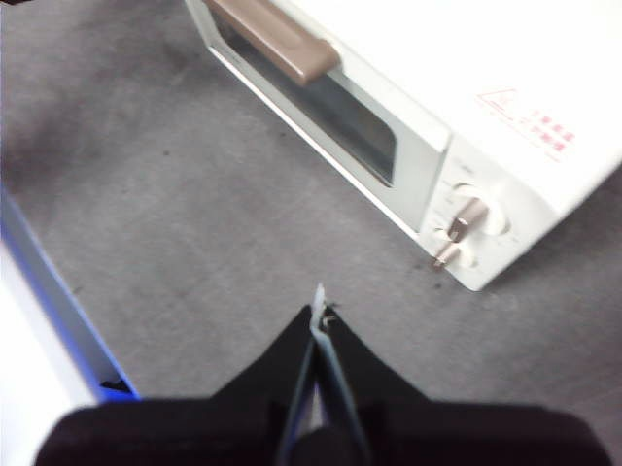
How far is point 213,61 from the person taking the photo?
477 millimetres

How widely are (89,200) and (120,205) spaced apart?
3.3 cm

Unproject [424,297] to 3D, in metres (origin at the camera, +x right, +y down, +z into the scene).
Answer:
(0.092, 0.057, 0.381)

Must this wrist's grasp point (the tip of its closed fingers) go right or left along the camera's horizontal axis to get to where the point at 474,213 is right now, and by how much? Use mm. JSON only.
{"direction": "right", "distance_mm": 83}

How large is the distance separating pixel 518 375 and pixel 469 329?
50mm

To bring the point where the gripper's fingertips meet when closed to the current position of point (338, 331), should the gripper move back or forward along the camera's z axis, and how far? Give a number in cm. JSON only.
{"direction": "back", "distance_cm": 2.3}

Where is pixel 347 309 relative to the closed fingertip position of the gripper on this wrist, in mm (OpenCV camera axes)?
(25, 42, 249)

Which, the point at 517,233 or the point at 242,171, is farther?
the point at 242,171

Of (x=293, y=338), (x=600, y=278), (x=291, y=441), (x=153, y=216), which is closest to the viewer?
(x=291, y=441)

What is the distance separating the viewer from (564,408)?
1.130ft

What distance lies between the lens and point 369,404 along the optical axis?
0.07m

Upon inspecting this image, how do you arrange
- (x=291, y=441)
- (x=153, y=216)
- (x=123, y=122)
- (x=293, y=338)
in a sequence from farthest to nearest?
(x=123, y=122)
(x=153, y=216)
(x=293, y=338)
(x=291, y=441)

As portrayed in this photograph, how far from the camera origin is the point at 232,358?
0.38 m

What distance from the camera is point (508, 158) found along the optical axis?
0.652 feet

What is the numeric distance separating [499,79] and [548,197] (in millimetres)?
62

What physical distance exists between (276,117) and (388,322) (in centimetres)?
23.2

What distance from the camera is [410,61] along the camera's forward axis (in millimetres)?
219

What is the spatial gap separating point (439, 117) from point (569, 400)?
0.27 metres

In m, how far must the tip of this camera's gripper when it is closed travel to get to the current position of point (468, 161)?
0.13

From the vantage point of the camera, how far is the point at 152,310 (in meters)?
0.40

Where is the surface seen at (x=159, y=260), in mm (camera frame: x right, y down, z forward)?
(-148, 27, 410)

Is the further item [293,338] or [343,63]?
[343,63]

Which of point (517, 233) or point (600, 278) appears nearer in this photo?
point (517, 233)

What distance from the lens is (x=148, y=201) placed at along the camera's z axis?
0.43 meters

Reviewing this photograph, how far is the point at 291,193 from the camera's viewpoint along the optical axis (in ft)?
1.38

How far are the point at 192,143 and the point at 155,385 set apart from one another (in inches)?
9.19

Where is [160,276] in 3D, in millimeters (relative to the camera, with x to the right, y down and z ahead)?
(-146, 41, 405)
